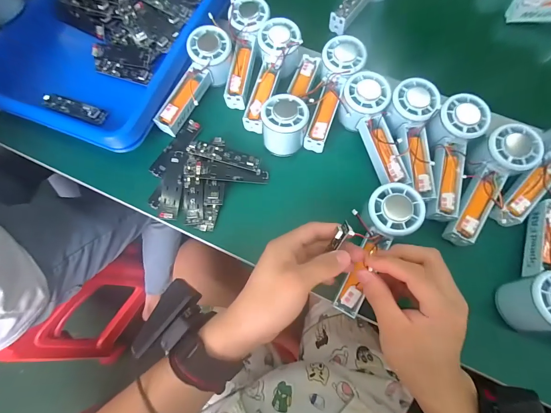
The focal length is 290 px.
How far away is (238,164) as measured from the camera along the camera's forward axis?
1.218 ft

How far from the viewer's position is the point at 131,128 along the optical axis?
1.146 feet

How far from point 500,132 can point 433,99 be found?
0.084 meters

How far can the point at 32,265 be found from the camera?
509mm

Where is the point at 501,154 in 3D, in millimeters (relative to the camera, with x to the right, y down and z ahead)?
(260, -60, 330)

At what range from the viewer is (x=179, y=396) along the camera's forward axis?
0.875ft

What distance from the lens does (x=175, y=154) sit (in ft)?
1.243

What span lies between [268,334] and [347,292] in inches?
4.07

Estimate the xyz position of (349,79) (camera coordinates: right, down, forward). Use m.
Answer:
(0.093, -0.159, 0.360)

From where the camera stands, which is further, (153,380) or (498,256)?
(498,256)

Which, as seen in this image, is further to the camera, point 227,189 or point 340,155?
point 340,155

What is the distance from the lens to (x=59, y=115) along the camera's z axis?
14.68 inches

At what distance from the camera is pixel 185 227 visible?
1.156 ft

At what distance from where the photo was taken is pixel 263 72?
1.315 ft

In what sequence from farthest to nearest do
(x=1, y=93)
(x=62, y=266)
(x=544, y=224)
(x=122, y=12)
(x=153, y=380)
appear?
(x=62, y=266) → (x=122, y=12) → (x=1, y=93) → (x=544, y=224) → (x=153, y=380)

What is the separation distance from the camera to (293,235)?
11.14 inches

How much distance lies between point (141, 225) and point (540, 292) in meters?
0.700

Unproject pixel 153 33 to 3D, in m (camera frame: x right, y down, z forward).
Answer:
(-0.171, -0.244, 0.405)

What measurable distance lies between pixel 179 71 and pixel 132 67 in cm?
6.7

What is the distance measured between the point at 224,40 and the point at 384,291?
1.196 ft

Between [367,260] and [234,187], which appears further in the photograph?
[234,187]

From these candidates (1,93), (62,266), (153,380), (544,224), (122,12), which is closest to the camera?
(153,380)

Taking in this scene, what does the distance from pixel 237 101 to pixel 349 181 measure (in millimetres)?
200
